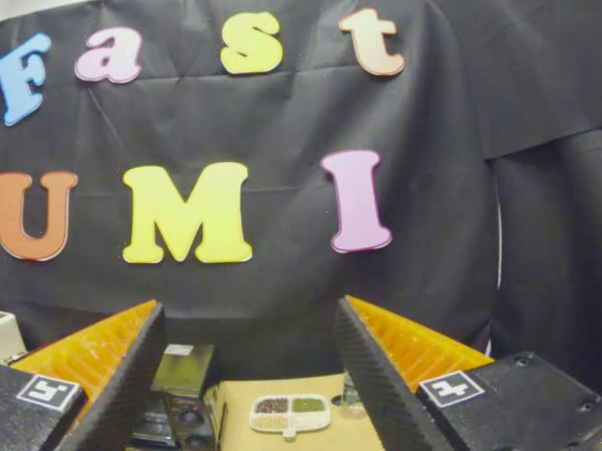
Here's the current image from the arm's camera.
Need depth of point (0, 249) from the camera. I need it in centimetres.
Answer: 80 cm
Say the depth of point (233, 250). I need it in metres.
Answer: 0.93 m
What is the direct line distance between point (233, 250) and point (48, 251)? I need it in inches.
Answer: 22 in
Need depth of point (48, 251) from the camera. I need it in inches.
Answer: 33 in
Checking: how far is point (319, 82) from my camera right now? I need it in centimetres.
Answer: 97 cm
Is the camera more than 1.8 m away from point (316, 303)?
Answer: no
